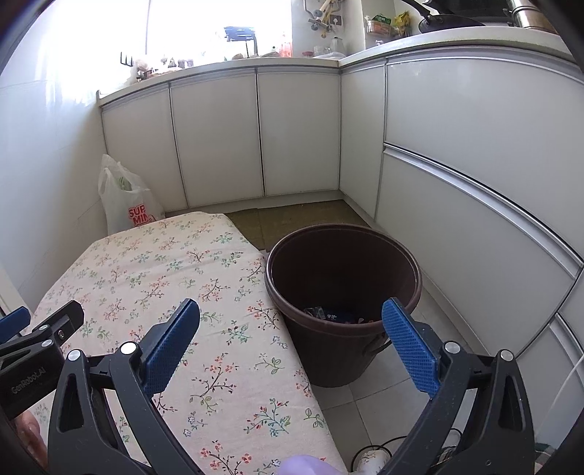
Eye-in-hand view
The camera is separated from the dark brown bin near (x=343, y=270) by 19.6 inches.
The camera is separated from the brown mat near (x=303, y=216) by 43.8 inches.
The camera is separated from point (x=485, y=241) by 14.4 inches.
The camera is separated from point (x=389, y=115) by 24.8 inches.
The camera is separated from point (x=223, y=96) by 32.6 inches.
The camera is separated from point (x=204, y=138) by 35.8 inches.
